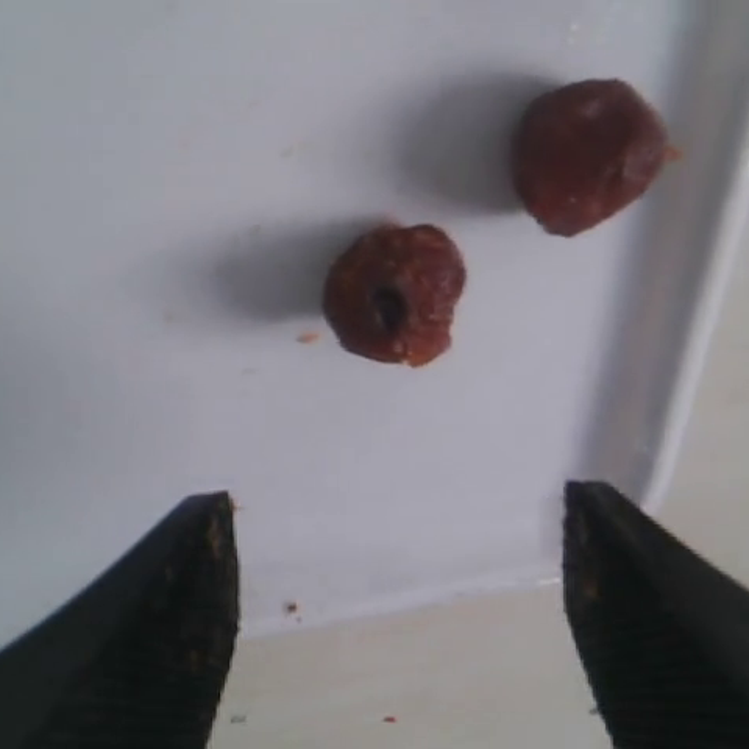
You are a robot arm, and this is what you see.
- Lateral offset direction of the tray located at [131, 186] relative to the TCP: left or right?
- Left
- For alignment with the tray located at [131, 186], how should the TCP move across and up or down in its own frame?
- Left 0.046 metres and up 0.049 metres
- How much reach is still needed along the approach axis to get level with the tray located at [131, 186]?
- About 0.035 metres
